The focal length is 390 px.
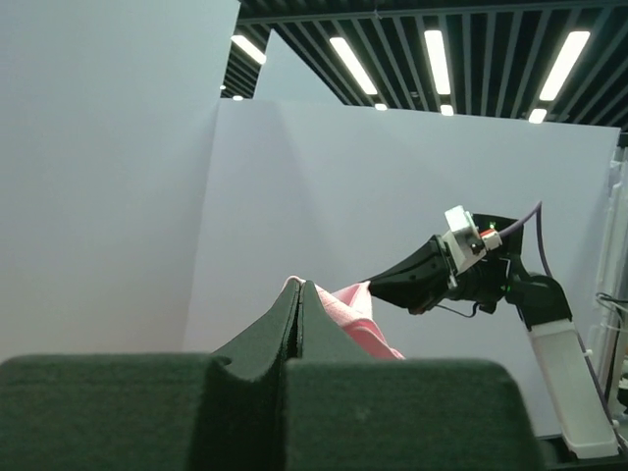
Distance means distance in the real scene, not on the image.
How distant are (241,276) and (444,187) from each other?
0.597m

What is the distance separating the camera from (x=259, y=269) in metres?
1.079

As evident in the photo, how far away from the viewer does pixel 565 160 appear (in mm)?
833

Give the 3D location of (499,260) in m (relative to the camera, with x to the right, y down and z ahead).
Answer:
(0.252, 0.028, 0.526)

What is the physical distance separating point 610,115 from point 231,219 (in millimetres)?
4258

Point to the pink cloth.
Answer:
(358, 319)

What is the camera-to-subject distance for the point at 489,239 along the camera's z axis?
0.500 meters

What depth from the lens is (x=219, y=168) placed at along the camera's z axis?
1123 mm

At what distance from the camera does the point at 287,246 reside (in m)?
1.050

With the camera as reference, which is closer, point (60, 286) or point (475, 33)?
point (60, 286)

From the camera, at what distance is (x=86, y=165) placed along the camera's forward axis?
787mm

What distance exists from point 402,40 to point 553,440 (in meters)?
3.900

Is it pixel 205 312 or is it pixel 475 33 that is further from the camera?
pixel 475 33

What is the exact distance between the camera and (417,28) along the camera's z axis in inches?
139.90

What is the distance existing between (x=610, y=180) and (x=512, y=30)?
3142 millimetres

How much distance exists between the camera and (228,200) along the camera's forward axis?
111.4 cm

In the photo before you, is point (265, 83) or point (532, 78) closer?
point (265, 83)

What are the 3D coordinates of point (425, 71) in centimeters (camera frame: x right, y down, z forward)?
(118.4, -184.1, 415.8)
